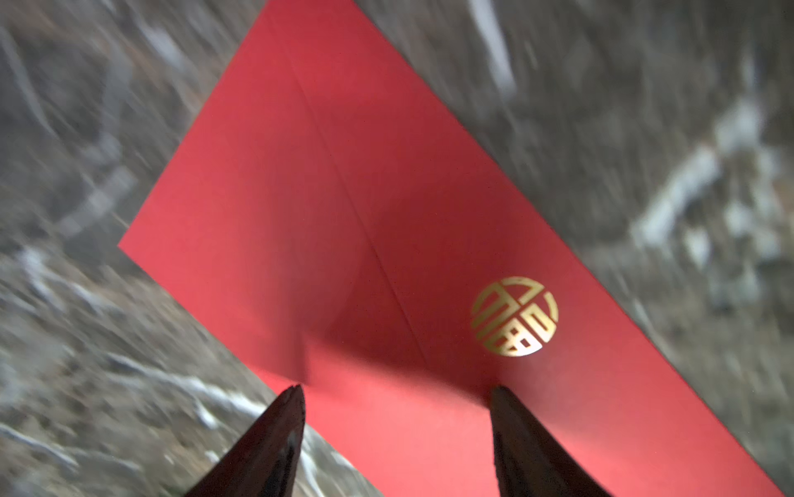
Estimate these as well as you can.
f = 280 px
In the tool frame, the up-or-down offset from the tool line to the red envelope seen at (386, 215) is six centimetres up.
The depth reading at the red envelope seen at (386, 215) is eight centimetres.
